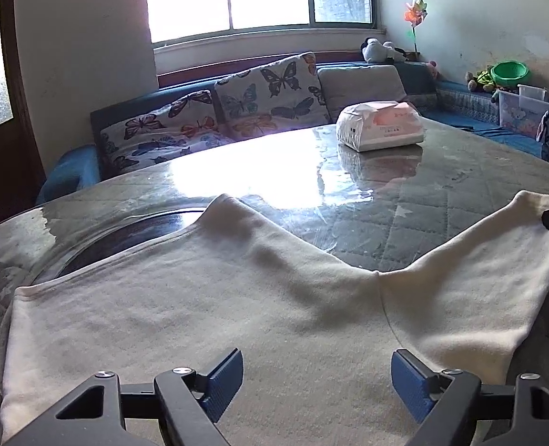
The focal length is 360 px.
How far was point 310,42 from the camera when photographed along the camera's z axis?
2.675m

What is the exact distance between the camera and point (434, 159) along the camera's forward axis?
1.559 ft

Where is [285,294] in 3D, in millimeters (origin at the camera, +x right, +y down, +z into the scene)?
(8, 49, 244)

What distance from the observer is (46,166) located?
171.9 centimetres

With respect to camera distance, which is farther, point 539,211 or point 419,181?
point 419,181

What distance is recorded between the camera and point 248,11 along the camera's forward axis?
99.25 inches

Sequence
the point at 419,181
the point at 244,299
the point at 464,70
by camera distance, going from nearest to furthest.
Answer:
1. the point at 244,299
2. the point at 419,181
3. the point at 464,70

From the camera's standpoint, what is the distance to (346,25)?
2.836m

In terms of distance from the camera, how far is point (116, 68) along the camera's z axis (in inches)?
67.70

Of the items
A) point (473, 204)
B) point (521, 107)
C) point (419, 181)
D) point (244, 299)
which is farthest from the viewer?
point (521, 107)

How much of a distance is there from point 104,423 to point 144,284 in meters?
0.235

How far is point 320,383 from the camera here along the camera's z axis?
0.173 m

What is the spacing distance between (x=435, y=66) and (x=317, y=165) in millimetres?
2587

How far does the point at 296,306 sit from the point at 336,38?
3.059 meters

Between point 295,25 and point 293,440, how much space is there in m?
3.107

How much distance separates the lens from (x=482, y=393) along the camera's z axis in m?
0.078

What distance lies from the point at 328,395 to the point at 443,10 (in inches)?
114.58

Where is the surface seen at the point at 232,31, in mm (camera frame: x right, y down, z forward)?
(-365, -1520, 2509)

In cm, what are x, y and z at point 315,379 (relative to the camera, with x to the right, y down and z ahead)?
(2.1, 8.3, 17.6)

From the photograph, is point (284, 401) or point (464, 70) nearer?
point (284, 401)

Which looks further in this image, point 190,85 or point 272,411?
point 190,85

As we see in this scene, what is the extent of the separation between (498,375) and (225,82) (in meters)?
1.921

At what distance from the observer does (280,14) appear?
2625 mm
